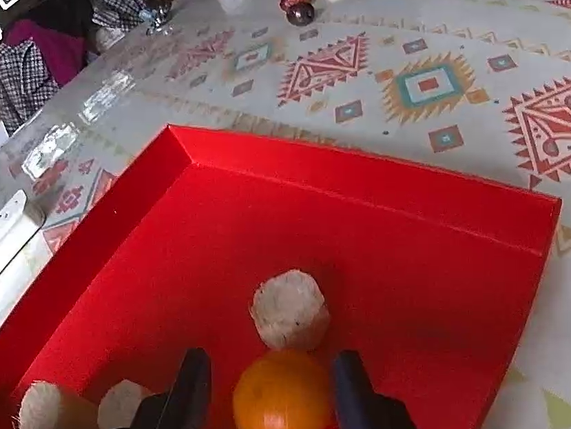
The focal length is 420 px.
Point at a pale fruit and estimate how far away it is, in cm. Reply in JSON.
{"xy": [291, 310], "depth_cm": 16.4}
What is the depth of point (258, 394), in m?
0.13
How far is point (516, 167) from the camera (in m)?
0.18
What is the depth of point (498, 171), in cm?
18.8
